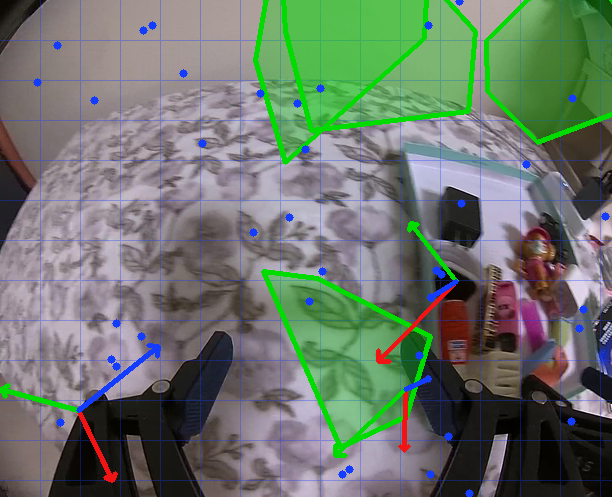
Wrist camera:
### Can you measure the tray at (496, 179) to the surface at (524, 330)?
Just about 21.2 centimeters.

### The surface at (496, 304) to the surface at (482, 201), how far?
It comes to 16.3 centimeters.

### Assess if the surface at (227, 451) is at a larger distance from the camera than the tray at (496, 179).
No

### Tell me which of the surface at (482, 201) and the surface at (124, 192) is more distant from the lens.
the surface at (124, 192)

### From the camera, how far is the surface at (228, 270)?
Estimated at 22.6 centimeters.

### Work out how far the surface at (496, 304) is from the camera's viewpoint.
About 15.0 centimeters from the camera.

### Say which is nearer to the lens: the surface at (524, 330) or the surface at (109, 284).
That's the surface at (524, 330).

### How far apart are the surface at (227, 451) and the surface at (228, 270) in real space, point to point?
Looks like 15.8 centimeters.

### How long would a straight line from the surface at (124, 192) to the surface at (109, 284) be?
Best guess: 15.0 centimeters.

